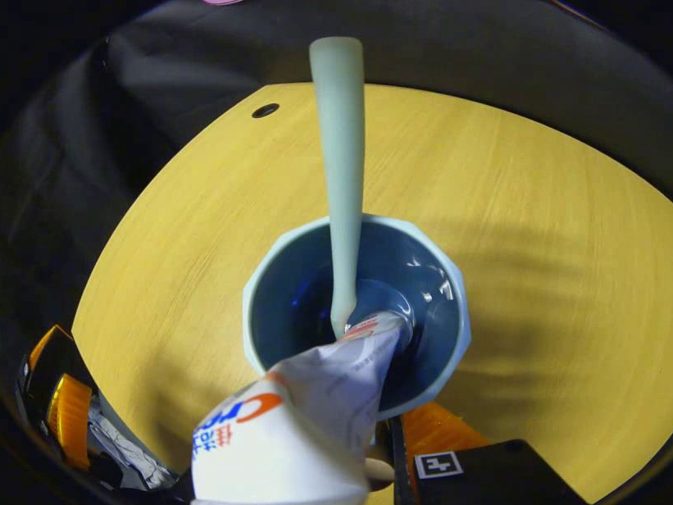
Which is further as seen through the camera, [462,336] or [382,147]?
[382,147]

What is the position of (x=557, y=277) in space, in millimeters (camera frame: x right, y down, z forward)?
(169, 17, 149)

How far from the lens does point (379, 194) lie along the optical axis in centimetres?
22.4

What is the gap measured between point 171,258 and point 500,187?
0.344 m

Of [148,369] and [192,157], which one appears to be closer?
[148,369]

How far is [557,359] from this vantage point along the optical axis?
4.81 inches

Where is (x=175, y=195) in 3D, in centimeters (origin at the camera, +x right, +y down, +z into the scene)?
(-22.8, -9.5, 31.2)

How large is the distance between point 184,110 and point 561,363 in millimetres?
853

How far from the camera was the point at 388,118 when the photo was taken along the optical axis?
0.905ft

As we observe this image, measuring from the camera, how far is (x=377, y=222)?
0.092 m

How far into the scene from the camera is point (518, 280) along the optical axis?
0.518ft

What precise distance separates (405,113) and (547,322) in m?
0.295

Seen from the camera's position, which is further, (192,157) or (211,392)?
(192,157)

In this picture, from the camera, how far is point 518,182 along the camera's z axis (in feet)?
0.642

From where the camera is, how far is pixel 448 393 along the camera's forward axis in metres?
0.139

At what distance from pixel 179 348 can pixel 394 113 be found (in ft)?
1.228

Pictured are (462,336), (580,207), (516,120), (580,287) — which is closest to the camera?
(462,336)

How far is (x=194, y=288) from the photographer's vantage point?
227 mm

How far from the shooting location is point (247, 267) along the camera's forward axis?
220 mm

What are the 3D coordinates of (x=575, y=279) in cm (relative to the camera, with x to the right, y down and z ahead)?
(18.8, 1.8, 14.3)

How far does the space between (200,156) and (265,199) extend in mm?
198

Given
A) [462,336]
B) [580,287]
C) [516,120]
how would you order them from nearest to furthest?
[462,336], [580,287], [516,120]
